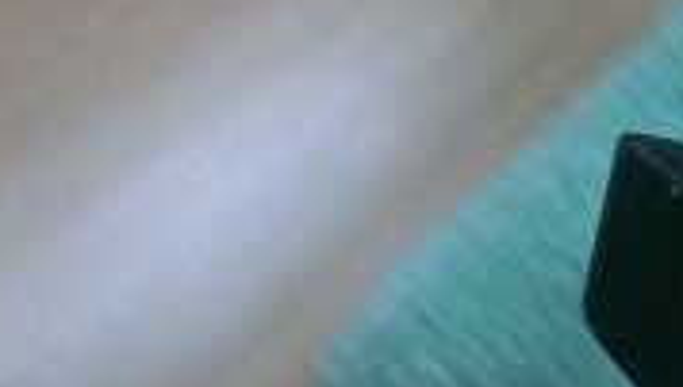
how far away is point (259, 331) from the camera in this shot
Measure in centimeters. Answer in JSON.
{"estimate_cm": 15.8}
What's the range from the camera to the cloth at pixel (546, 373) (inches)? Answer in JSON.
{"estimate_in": 6.3}
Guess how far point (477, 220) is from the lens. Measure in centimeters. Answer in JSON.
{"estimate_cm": 17.8}
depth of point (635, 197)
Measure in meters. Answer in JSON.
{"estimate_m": 0.097}
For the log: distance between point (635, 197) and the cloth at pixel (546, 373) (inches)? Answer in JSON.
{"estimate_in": 2.8}
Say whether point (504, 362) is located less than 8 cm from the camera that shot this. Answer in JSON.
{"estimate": false}
